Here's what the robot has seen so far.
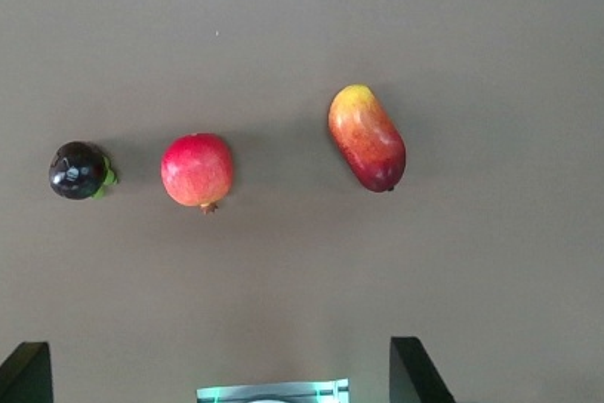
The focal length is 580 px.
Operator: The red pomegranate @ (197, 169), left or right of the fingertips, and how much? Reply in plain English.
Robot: It comes to 5.5 centimetres left.
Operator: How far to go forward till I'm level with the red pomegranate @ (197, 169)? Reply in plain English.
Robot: Approximately 42.5 centimetres.
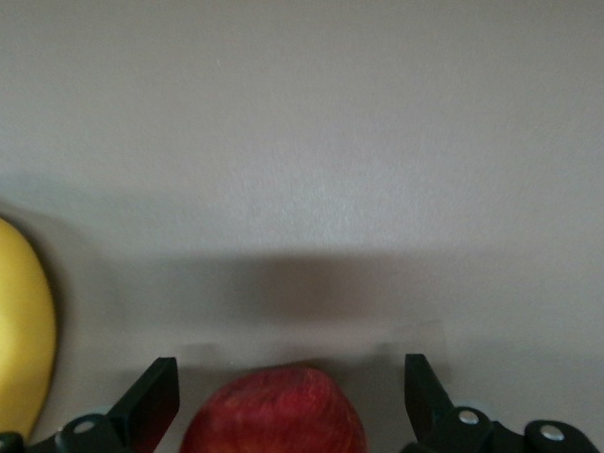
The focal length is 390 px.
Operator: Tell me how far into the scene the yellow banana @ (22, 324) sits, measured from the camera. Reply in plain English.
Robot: It's roughly 15.9 centimetres from the lens.
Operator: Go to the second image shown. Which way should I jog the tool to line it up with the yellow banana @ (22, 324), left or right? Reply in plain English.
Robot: Going by the photo, left.
